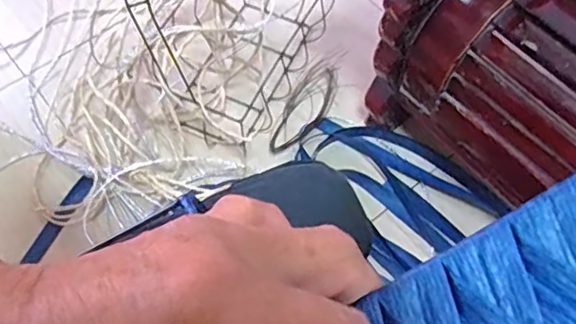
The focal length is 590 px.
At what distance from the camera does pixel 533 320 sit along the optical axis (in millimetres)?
188

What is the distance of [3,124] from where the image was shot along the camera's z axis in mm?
1027

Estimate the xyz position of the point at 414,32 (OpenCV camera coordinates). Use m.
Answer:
(0.164, -0.168, 0.769)

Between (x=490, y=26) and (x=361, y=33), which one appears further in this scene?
(x=361, y=33)

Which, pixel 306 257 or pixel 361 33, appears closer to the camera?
pixel 306 257

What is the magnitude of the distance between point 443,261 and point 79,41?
102.0 cm

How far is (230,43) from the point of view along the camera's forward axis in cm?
105.8

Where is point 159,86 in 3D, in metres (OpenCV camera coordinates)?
(-0.188, -0.111, 0.868)

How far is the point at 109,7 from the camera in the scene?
1.094m

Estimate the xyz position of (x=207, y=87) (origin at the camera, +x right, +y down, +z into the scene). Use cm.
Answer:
(-14.0, -12.9, 102.0)

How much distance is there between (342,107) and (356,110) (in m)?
0.025

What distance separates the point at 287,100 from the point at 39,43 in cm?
47.6

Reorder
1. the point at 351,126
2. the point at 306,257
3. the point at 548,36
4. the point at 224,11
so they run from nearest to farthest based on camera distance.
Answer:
the point at 306,257, the point at 548,36, the point at 351,126, the point at 224,11

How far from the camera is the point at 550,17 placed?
725 millimetres

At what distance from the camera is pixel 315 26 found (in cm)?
111.0

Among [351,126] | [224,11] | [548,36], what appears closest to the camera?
[548,36]

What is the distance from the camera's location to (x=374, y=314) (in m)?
0.203

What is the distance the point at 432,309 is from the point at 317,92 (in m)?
0.865

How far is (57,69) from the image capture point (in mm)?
1066

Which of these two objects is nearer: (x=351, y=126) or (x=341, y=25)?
(x=351, y=126)

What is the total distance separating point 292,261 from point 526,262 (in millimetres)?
78

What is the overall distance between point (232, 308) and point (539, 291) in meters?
0.104

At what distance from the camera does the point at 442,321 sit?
0.196 m
